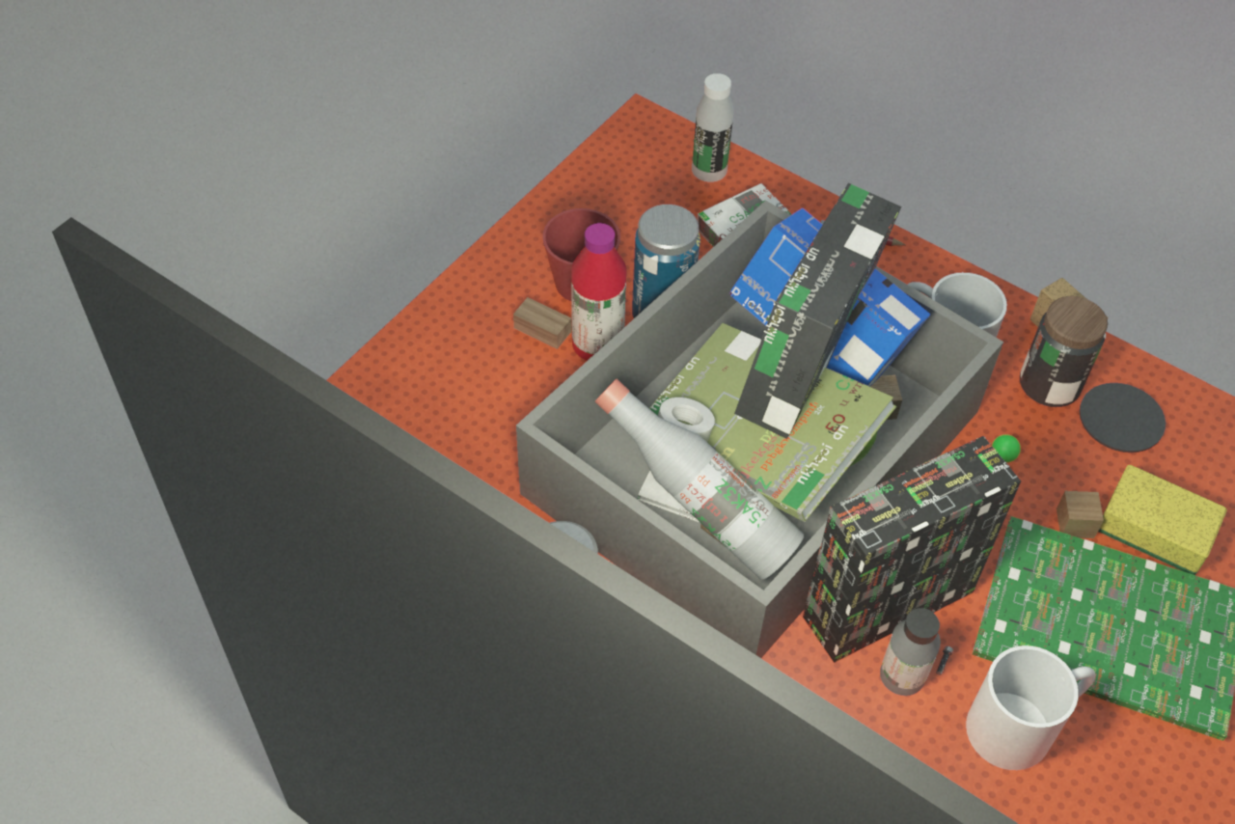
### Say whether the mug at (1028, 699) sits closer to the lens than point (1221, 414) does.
yep

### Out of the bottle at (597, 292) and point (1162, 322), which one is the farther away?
point (1162, 322)

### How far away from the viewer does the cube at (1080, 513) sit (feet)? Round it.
around 5 feet

